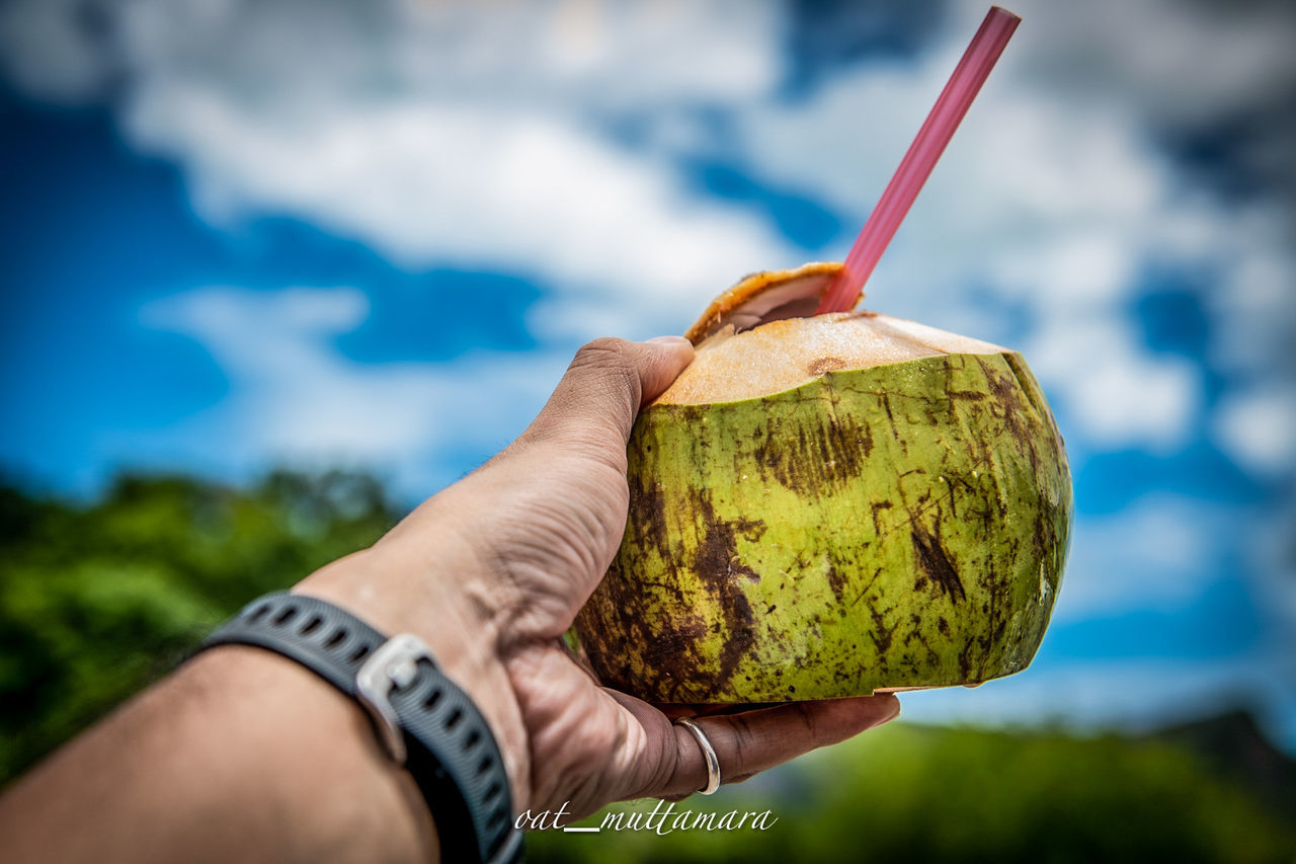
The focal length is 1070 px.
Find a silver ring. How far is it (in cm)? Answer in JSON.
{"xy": [707, 754], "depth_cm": 31.2}
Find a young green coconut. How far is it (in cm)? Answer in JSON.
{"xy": [832, 508], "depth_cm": 27.2}
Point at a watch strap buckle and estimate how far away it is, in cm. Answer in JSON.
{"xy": [388, 680], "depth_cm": 21.6}
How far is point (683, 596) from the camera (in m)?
0.281
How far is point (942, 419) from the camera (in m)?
0.283
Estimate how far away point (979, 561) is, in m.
0.278
